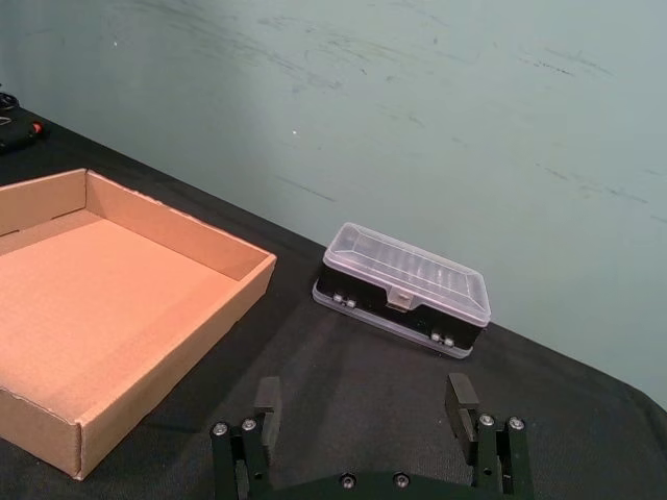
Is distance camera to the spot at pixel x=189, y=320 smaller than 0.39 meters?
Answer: Yep
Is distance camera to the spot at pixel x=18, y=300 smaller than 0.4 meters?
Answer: Yep
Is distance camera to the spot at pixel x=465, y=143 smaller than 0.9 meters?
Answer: Yep
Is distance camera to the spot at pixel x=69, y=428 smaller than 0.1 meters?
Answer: Nope
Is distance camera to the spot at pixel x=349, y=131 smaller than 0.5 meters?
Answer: Nope
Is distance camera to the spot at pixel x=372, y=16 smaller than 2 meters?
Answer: Yep
